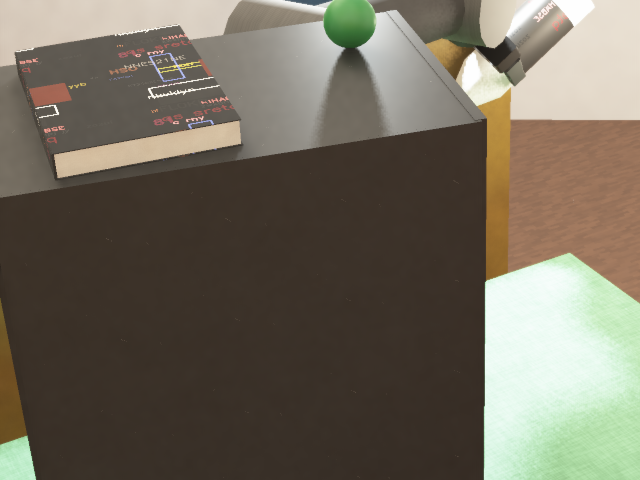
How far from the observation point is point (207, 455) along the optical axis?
1363 millimetres

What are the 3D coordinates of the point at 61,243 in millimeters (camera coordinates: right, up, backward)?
(-221, -3, -1215)

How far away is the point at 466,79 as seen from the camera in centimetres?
206.2

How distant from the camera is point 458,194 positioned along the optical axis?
128.9cm

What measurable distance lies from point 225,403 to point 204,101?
0.287m

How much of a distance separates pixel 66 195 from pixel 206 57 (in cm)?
28.2

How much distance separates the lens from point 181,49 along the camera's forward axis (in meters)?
1.371

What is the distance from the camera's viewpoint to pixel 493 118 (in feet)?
7.156

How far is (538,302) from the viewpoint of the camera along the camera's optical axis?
6.616 ft

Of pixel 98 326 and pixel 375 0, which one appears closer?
pixel 98 326

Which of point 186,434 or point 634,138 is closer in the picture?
point 186,434

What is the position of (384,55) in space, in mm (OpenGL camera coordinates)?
(63, 181, -1396)

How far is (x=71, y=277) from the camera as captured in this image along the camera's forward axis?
1.233m

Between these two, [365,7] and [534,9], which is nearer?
[365,7]

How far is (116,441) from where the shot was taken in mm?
1329

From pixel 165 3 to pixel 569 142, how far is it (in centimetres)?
135.7

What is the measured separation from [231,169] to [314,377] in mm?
240
